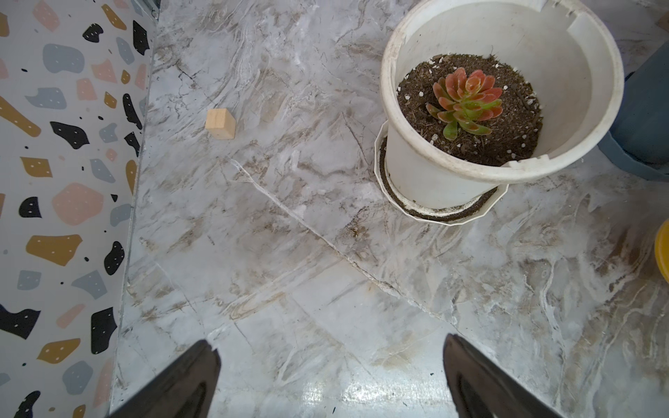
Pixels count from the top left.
1. Looking through the gripper camera, what's the vertical distance between the gripper's aim line and the small wooden cube? Give it in mm. A rough figure will do. Positive means down.
-50
2. What lateral offset separates the small wooden cube from the gripper's fingertips? Give it in mm. A rough figure will do. Positive means right.
-155
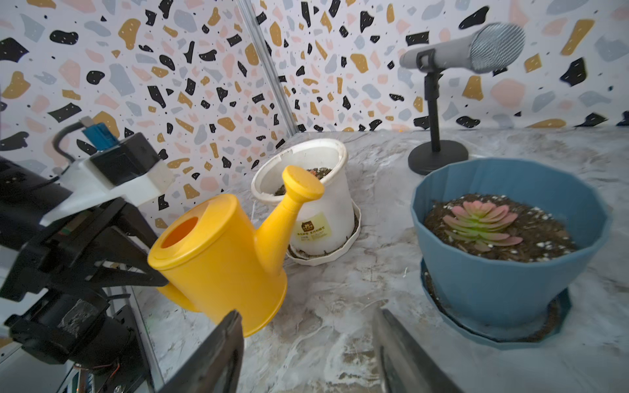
3. What lateral offset separates the succulent at [481, 220] from the gripper's fingertips? Give it in mm. A rough figure will do. Count right as positive.
172
